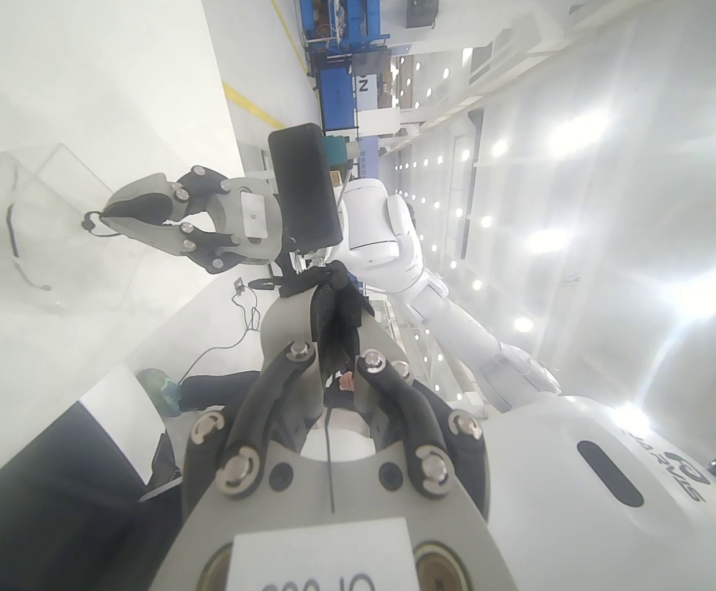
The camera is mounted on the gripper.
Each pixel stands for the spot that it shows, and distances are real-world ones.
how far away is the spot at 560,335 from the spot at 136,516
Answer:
570 cm
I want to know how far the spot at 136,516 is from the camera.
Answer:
48 cm
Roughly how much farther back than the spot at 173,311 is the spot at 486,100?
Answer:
489 cm
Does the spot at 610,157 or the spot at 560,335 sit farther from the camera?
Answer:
The spot at 560,335
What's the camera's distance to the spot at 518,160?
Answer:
483 cm
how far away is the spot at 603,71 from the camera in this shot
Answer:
383 cm
